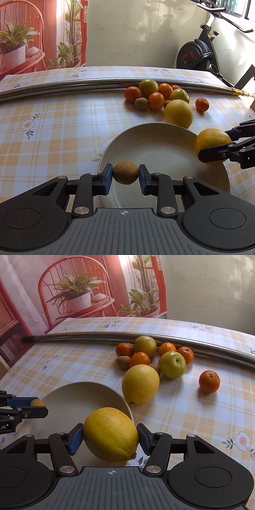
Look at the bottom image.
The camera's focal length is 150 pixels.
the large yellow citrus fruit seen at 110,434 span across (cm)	4.6
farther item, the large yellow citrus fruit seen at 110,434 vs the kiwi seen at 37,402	kiwi
